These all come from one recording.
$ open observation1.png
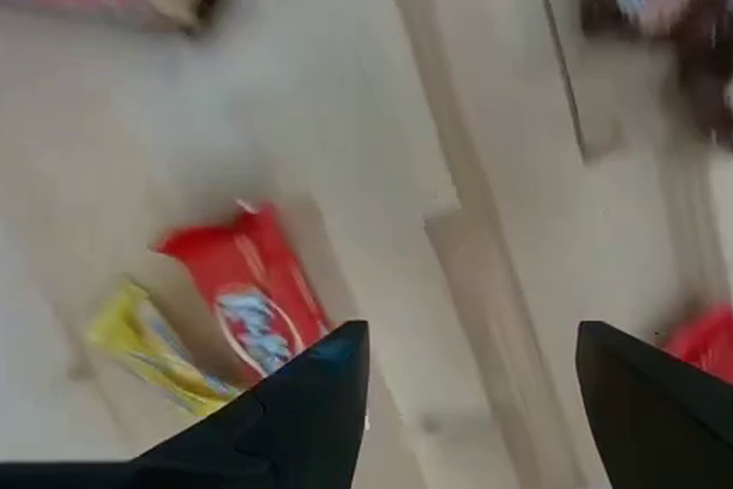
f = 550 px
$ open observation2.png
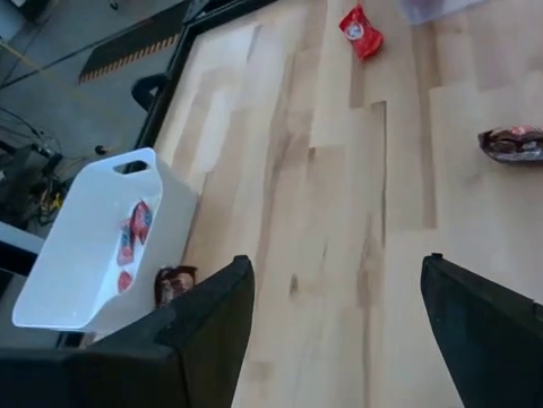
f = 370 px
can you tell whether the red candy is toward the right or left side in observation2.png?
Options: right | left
left
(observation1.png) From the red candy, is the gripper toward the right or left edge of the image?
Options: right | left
right
